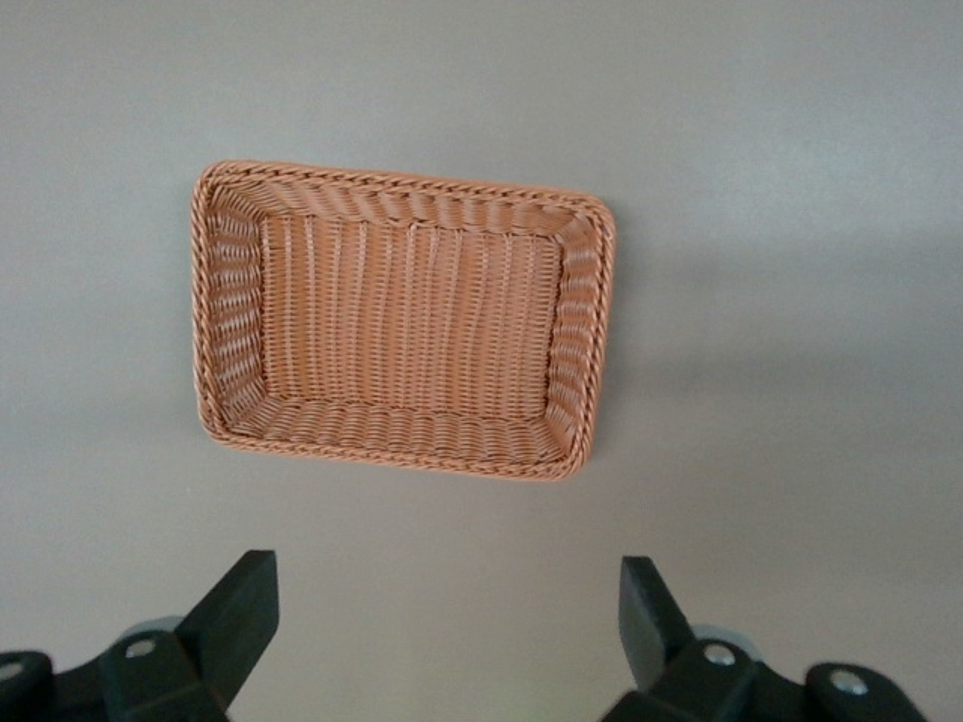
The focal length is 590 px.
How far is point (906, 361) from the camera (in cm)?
54.4
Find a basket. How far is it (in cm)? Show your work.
Pixel: (396, 319)
Opposite edges: (192, 301), (604, 340)
Apparent size = sqrt((604 - 192)**2 + (340 - 301)**2) = 414 px
Real size ~ 34.5 cm
Depth = focal length * real size / apparent size = 590 * 34.5 / 414 = 49.2 cm
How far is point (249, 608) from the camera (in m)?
0.132
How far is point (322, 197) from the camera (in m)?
0.492
